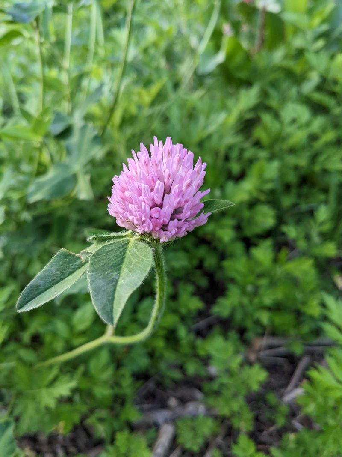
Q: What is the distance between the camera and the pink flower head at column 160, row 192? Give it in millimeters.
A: 144 millimeters
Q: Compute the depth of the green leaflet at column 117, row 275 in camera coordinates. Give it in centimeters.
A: 14.0 centimeters
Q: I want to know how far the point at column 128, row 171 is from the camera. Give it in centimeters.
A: 15.0 centimeters
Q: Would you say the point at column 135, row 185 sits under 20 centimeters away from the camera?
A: Yes
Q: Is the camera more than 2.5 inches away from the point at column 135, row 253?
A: Yes
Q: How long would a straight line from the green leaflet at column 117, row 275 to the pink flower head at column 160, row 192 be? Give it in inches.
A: 1.0 inches
